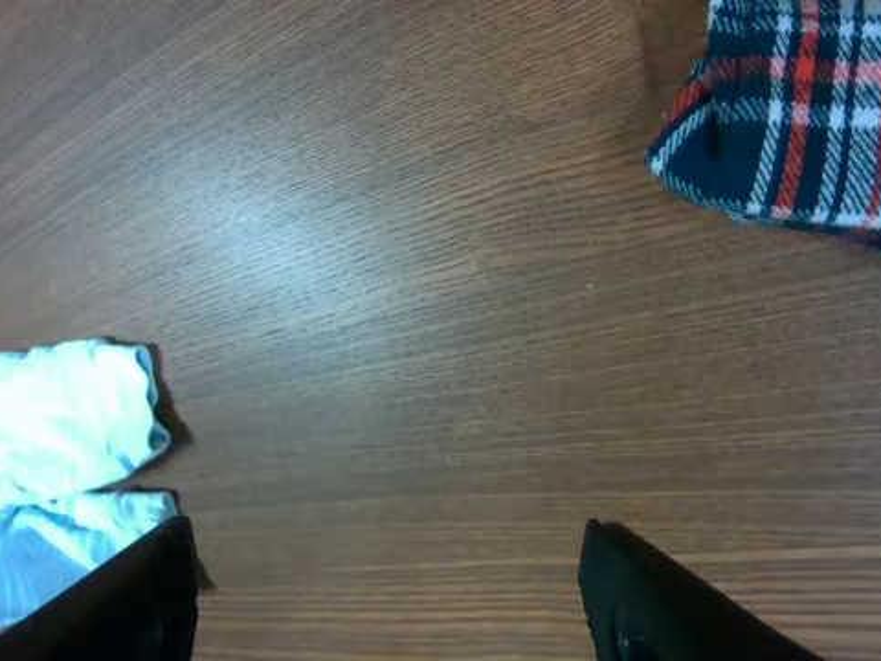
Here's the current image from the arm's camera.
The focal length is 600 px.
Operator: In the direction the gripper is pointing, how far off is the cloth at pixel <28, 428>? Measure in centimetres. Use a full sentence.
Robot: The cloth at pixel <28, 428> lies ahead of the gripper tips, along the gripper axis, by 24.9 centimetres.
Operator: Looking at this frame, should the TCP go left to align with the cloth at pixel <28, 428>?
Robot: Yes
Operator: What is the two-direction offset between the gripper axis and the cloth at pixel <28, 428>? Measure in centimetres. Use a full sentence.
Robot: The sideways and vertical offset from the gripper's axis to the cloth at pixel <28, 428> is 24.6 centimetres to the left and 14.8 centimetres down.
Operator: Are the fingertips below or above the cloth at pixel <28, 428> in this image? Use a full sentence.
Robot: In the image, the fingertips are below the cloth at pixel <28, 428>.
